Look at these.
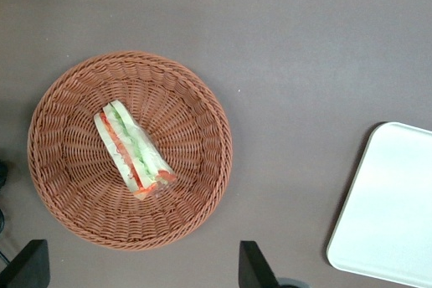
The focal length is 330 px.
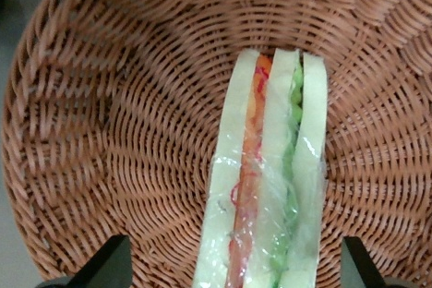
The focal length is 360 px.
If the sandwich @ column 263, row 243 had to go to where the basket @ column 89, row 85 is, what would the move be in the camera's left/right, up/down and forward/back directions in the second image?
0.108 m left / 0.073 m up / 0.075 m forward.
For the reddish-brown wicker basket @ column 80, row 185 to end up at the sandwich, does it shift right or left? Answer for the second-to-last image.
Right.
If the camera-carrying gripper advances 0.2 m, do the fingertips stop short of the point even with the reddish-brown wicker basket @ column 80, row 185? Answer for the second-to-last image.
Yes.
